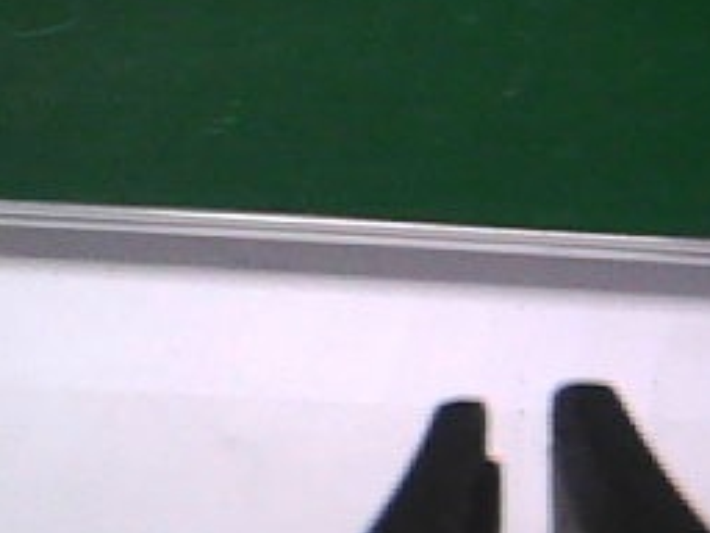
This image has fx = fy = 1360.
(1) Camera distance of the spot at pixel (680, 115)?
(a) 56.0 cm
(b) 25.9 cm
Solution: (b)
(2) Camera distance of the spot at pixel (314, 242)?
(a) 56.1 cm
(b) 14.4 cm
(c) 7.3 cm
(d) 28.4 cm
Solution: (d)
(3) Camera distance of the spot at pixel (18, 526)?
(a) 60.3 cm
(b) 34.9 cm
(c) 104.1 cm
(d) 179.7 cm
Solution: (b)
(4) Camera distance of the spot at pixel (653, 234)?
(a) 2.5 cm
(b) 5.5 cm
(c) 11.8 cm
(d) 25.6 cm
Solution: (d)
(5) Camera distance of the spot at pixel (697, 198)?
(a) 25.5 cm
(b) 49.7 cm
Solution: (a)
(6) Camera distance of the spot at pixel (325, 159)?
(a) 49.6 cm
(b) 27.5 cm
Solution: (b)
